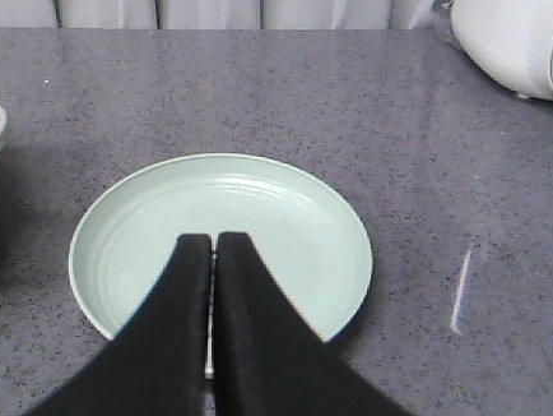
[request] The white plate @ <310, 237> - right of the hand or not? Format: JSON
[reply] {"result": true}
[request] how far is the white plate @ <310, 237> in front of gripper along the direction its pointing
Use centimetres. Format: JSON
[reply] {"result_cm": 28.1}
